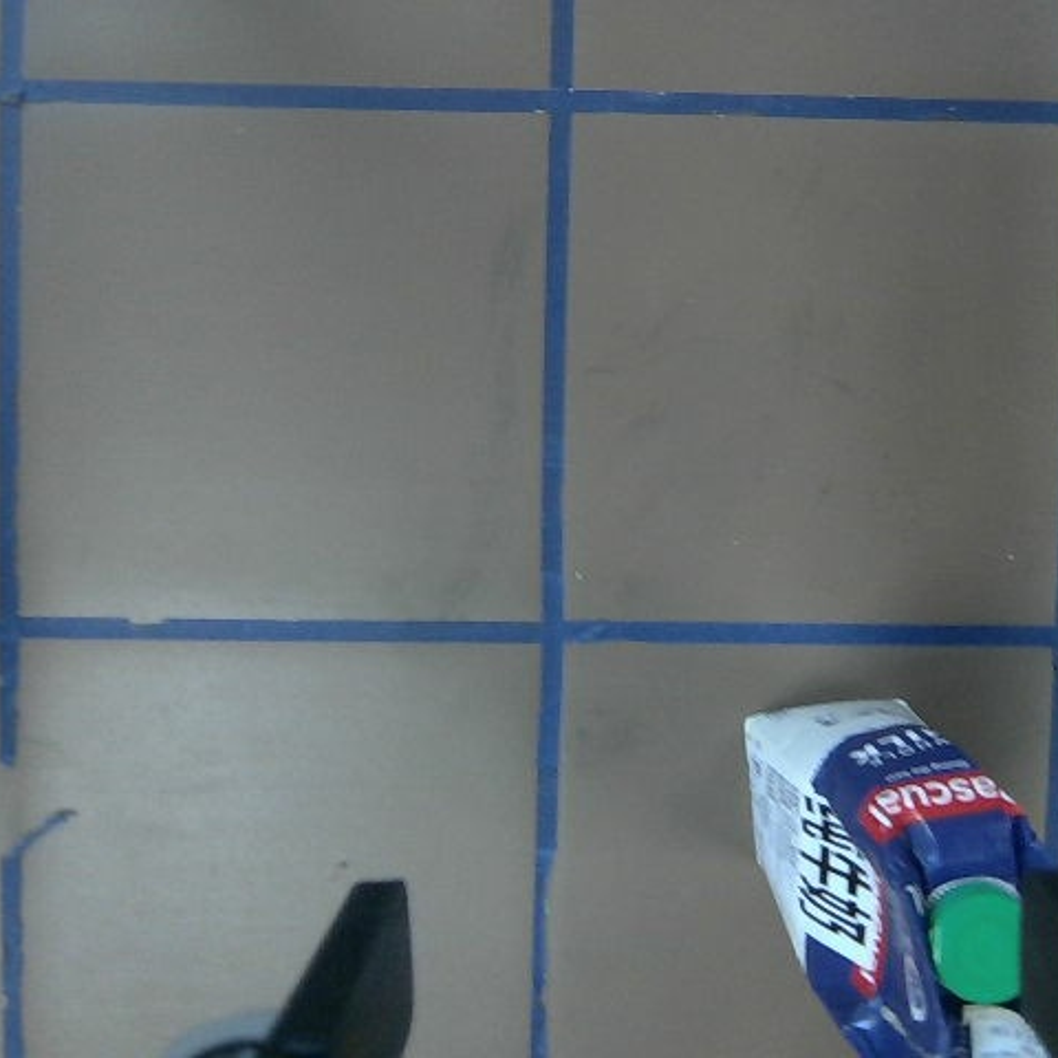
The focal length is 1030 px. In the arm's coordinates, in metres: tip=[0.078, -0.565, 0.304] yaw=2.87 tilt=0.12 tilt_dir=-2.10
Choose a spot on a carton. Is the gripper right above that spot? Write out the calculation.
Carton: at (893, 871)
Spot straight below the gripper: (642, 656)
Gap right in the picture ≈ 0.066 m
Gap up in the picture ≈ -0.043 m
Picture right, in the arm's axes = (cos(yaw), sin(yaw)) = (cos(2.87), sin(2.87)) = (-0.963, 0.268)
Picture up, in the arm's axes = (-sin(yaw), cos(yaw)) = (-0.268, -0.963)
Move = gap right * picture right + gap up * picture up = 0.066 * (-0.963, 0.268) + (-0.043) * (-0.268, -0.963) = (-0.052, 0.059) m
New position = tip + move = (0.078, -0.565) + (-0.052, 0.059) = (0.026, -0.506) m
Distance to move = sqrt((-0.052)^2 + 0.059^2) = 0.079 m
Lined up (within 0.02 m)? 0.079 >= 0.02, so no
